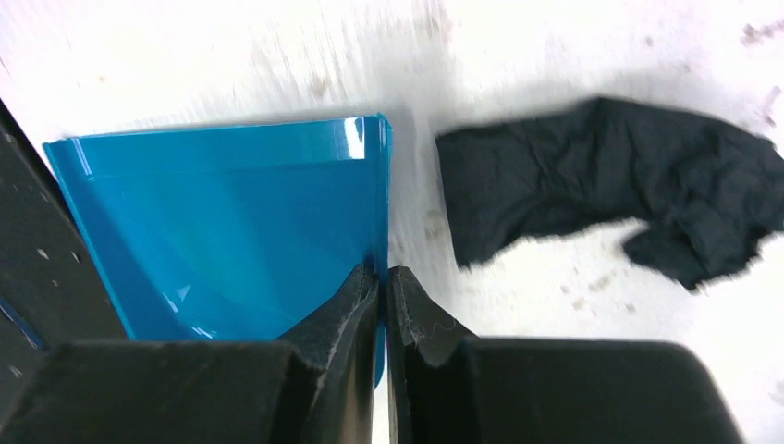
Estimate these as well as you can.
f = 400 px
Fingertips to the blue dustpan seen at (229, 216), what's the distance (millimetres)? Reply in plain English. Distance from the fingertips to the blue dustpan seen at (229, 216): 62 mm.
